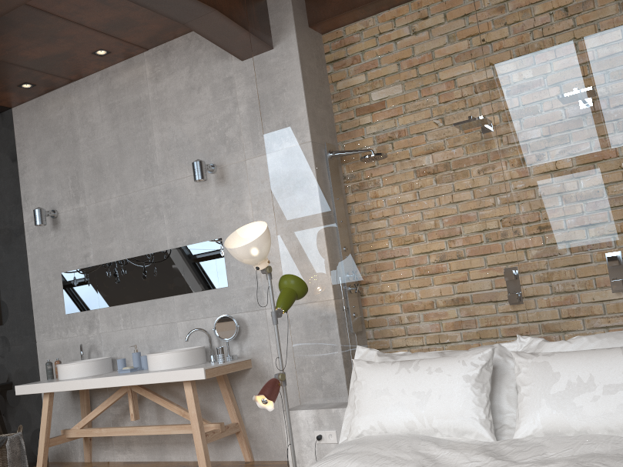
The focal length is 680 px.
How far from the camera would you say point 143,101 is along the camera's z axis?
567cm

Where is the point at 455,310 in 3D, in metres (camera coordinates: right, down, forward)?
(0.77, 0.41, 3.67)

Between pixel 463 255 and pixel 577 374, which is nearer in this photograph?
pixel 577 374

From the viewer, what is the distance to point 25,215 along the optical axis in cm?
638

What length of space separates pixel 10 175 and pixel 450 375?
4906 mm

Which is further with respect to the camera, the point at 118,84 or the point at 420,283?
the point at 118,84

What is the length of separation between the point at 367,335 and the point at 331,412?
480 millimetres

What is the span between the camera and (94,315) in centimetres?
589

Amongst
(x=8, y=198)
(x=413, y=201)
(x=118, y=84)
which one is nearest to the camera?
(x=413, y=201)

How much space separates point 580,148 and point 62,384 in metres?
4.08

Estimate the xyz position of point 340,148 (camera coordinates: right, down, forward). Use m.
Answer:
(0.17, -0.50, 4.03)

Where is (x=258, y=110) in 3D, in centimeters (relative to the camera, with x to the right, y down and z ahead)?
(-40, -92, 509)

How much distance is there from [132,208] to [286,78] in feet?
7.01

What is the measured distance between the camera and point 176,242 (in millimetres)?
5452

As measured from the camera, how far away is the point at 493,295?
3.57m

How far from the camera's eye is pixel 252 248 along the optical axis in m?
3.61

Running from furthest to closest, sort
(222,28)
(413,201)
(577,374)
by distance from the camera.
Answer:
(222,28) > (413,201) > (577,374)

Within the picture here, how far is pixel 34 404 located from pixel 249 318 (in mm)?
2501

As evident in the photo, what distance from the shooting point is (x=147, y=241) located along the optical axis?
5.61 m

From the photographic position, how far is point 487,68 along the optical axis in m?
3.62

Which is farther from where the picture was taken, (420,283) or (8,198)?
(8,198)

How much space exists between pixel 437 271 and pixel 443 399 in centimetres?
86

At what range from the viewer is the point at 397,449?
286cm
